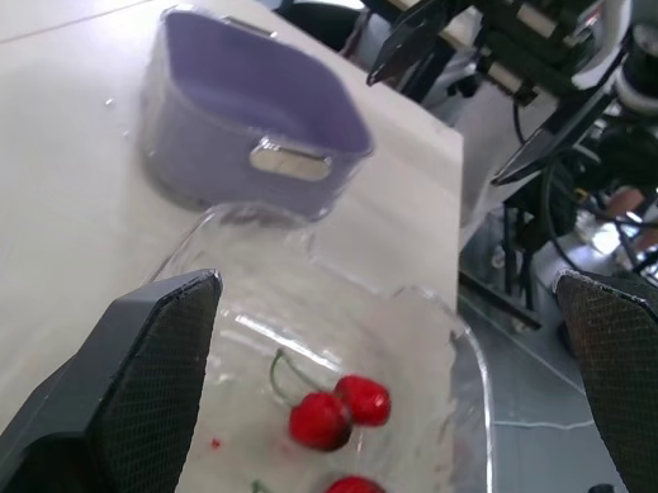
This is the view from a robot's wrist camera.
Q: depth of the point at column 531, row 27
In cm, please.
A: 23.2 cm
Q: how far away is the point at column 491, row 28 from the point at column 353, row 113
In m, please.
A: 0.145 m
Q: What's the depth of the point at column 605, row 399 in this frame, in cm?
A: 8.1 cm
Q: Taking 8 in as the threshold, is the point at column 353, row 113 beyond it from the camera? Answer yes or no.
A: yes
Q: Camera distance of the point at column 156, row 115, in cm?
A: 30.5 cm
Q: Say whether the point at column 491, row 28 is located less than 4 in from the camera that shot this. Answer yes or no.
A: no
